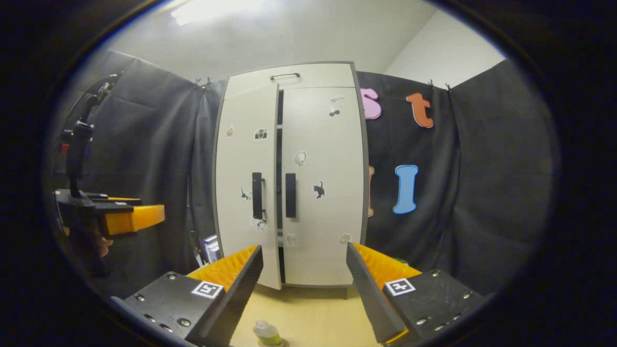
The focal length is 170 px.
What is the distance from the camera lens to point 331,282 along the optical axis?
51.2 cm

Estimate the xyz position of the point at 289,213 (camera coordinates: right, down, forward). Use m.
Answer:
(-0.058, 0.144, 0.513)

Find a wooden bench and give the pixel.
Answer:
(312, 320)

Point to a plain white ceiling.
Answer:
(303, 32)

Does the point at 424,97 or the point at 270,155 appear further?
the point at 424,97

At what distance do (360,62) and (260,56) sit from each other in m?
1.383

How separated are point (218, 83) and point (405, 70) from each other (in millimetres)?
1943

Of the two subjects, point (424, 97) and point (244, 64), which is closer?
point (424, 97)

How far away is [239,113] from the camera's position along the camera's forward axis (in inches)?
19.45

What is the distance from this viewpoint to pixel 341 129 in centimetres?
51.6

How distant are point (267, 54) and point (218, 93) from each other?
56.11 inches

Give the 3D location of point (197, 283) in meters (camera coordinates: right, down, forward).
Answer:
(-0.064, 0.073, 0.061)

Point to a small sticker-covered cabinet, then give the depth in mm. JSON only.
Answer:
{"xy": [292, 178], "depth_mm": 515}

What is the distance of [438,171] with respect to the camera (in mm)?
823

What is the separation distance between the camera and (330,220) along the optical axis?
1.685 feet

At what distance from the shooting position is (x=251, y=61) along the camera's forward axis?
174.7 centimetres

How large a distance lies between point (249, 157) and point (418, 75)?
6.032ft

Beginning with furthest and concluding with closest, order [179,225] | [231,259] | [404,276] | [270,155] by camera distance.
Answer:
[179,225] → [270,155] → [231,259] → [404,276]

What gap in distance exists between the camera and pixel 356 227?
506 mm

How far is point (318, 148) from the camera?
0.520 meters
